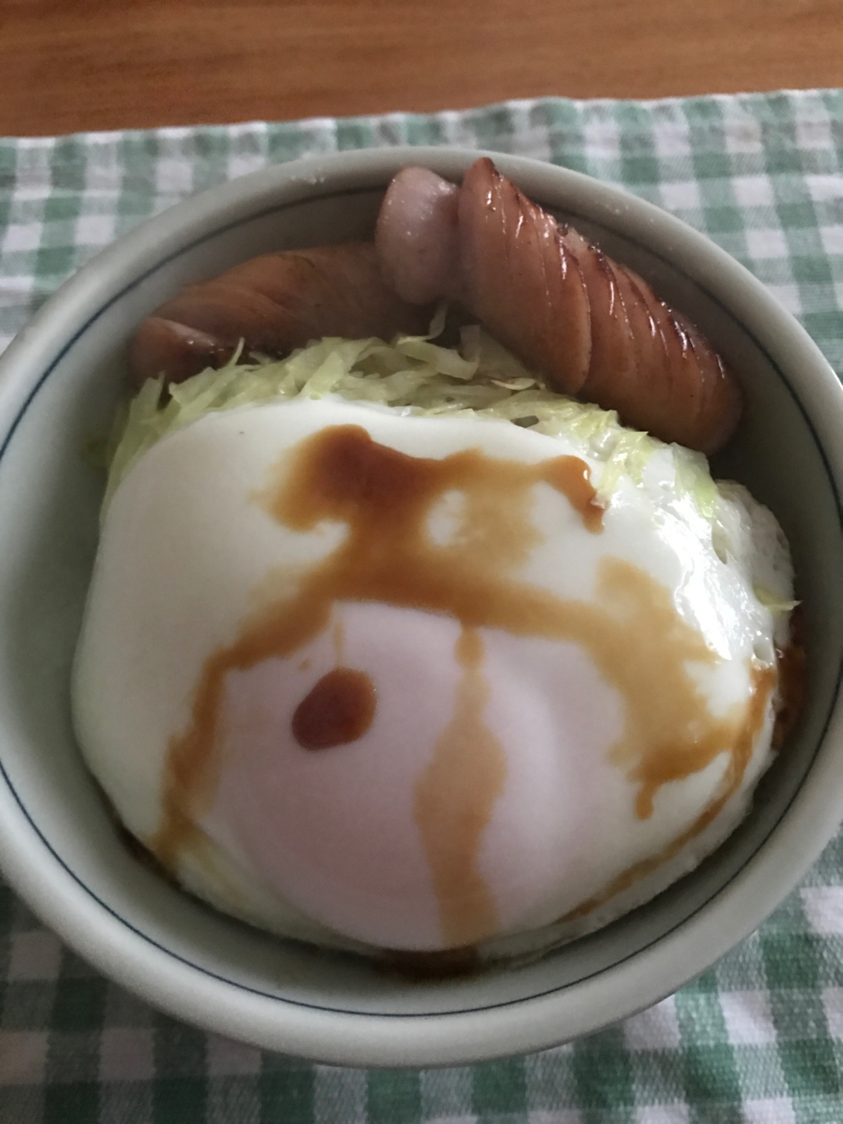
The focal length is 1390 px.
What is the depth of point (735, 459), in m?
0.24
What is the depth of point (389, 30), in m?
0.31
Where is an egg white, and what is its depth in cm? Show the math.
Position in the image: (410, 658)
Endpoints: (78, 653), (770, 726)
Size in pixels = √((770 - 78)² + (726 - 653)²) = 696 px
Real size ≈ 10.1 cm
Distance = focal length × real size / size in pixels = 1390 × 10.1 / 696 = 20.2 cm
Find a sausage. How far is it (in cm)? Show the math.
Position in the image: (557, 302)
Endpoints: (389, 187), (736, 424)
Size in pixels = √((736 - 389)² + (424 - 187)²) = 420 px
Real size ≈ 6.9 cm
Distance = focal length × real size / size in pixels = 1390 × 6.9 / 420 = 22.8 cm
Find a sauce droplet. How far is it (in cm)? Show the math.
Position in the image: (335, 710)
Endpoints: (299, 744), (370, 678)
Size in pixels = √((370 - 299)² + (744 - 678)²) = 97 px
Real size ≈ 1.4 cm
Distance = focal length × real size / size in pixels = 1390 × 1.4 / 97 = 20.1 cm
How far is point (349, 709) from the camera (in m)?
0.19
